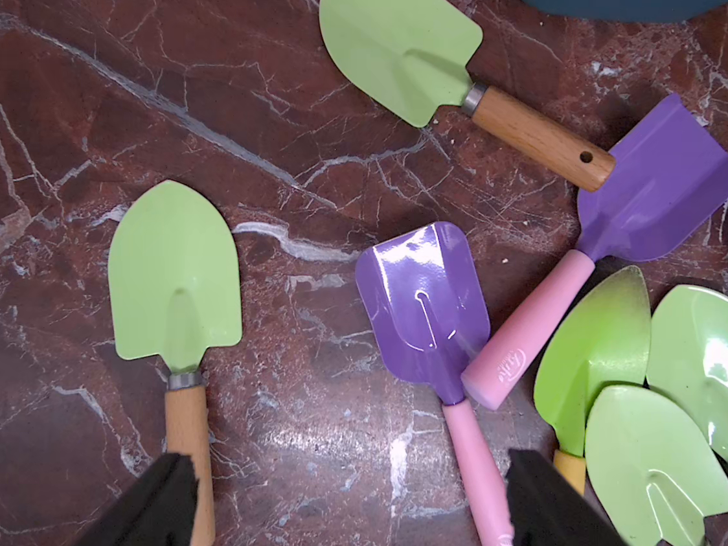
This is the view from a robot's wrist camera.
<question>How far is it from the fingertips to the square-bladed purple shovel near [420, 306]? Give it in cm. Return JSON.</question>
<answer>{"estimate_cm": 16.0}</answer>
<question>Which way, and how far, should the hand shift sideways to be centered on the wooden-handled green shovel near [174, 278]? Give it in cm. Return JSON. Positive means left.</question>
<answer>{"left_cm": 10.3}</answer>
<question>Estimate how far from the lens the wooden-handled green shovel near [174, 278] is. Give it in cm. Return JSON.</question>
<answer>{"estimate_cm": 25.9}</answer>
